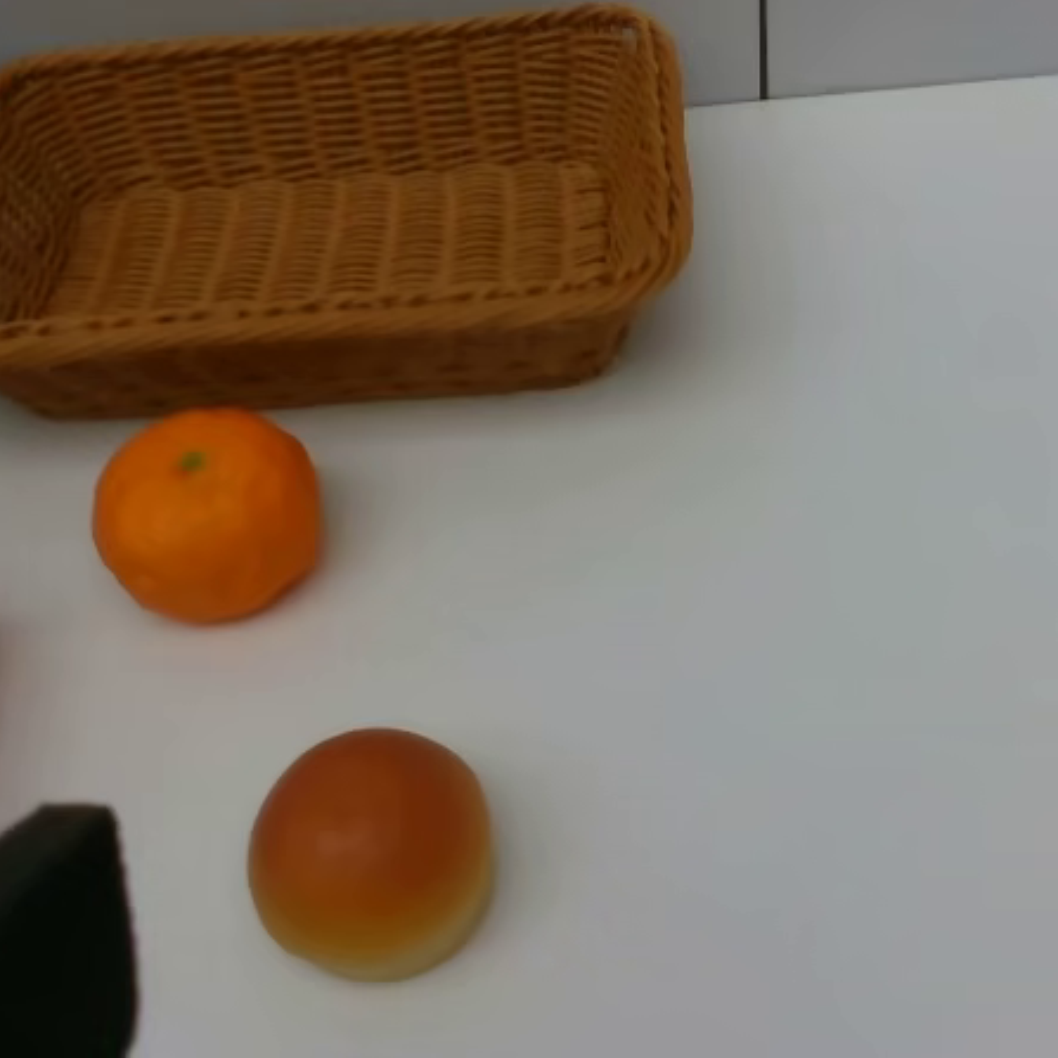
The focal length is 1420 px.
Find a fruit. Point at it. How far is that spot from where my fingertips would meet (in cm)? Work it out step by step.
Where the fingertips would meet: pixel (669, 865), depth: about 12.0 cm
Fruit: pixel (209, 512), depth: about 43.7 cm
Forward = object depth - fingertip depth = 43.7 - 12.0 = 31.7 cm
Right of the fingertips: about -12.8 cm
Down from the fingertips: about -2.7 cm
Distance = sqrt(forward^2 + right^2 + down^2) = sqrt(31.7^2 + (-12.8)^2 + (-2.7)^2) = 34.3 cm
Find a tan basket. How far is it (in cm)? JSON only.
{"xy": [415, 207], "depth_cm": 58.5}
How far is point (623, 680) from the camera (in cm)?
43.6
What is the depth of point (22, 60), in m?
0.569
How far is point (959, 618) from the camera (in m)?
0.439
